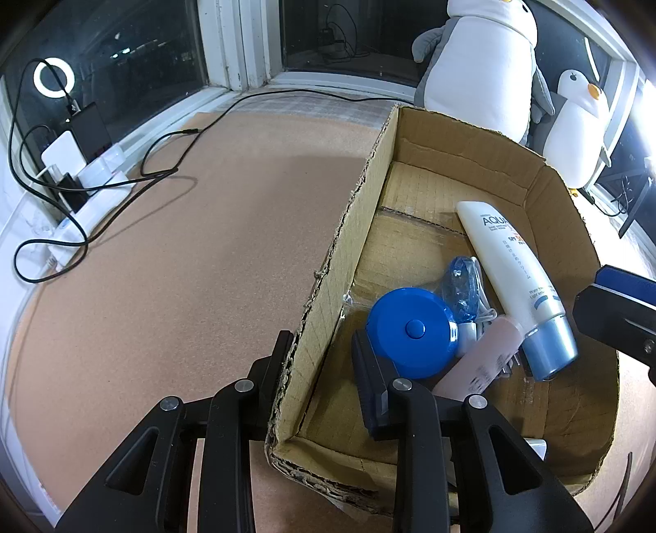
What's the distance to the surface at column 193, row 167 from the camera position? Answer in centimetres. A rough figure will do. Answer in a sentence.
The camera sees the surface at column 193, row 167 at a depth of 23cm.
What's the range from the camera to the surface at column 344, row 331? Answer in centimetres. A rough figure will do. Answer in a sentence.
Looking through the camera, the surface at column 344, row 331 is about 13cm away.
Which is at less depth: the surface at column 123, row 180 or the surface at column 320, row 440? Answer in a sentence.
Of the surface at column 123, row 180 and the surface at column 320, row 440, the shallower in depth is the surface at column 320, row 440.
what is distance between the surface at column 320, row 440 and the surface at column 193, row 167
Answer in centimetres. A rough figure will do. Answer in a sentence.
The distance of the surface at column 320, row 440 from the surface at column 193, row 167 is about 27cm.
